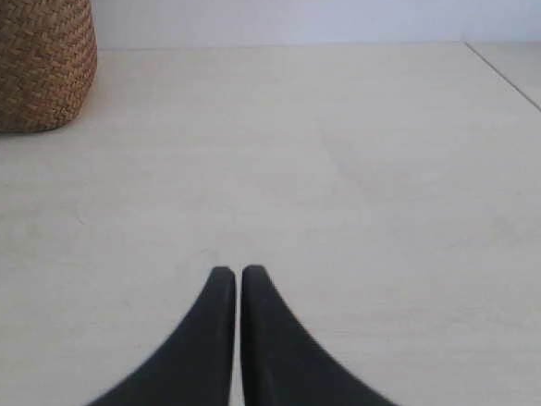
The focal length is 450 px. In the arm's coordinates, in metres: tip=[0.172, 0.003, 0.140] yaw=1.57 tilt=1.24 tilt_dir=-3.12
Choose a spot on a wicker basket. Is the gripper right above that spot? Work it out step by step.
Wicker basket: pixel (19, 53)
Going straight down, the gripper lands: below the image
Error right in the image ≈ -0.196 m
Error up in the image ≈ 0.307 m
Image right, in the arm's axes = (cos(yaw), sin(yaw)) = (cos(1.57), sin(1.57)) = (0.001, 1.000)
Image up, in the arm's axes = (-sin(yaw), cos(yaw)) = (-1.000, 0.001)
Move = error right · image right + error up · image up = -0.196 · (0.001, 1.000) + 0.307 · (-1.000, 0.001) = (-0.307, -0.196) m
Goal = tip + move = (0.172, 0.003) + (-0.307, -0.196) = (-0.135, -0.193) m
Length of the move = √((-0.307)² + (-0.196)²) = 0.364 m
Lined up (within 0.02 m)? 0.364 ≥ 0.02, so no
